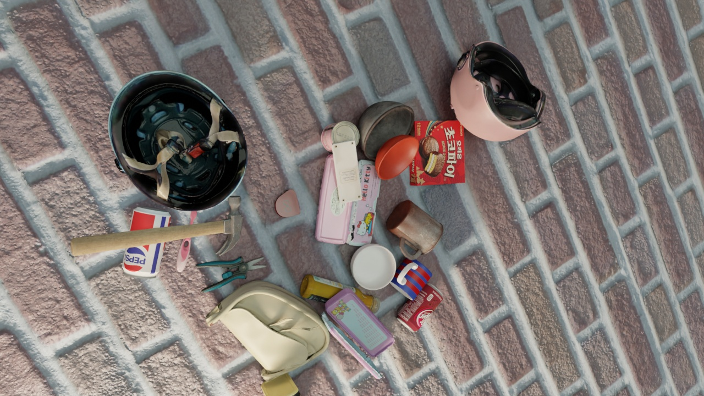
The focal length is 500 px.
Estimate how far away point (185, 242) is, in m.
1.039
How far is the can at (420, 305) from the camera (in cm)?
121.6
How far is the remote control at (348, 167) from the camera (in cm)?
109.2
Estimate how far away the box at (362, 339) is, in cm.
111.9
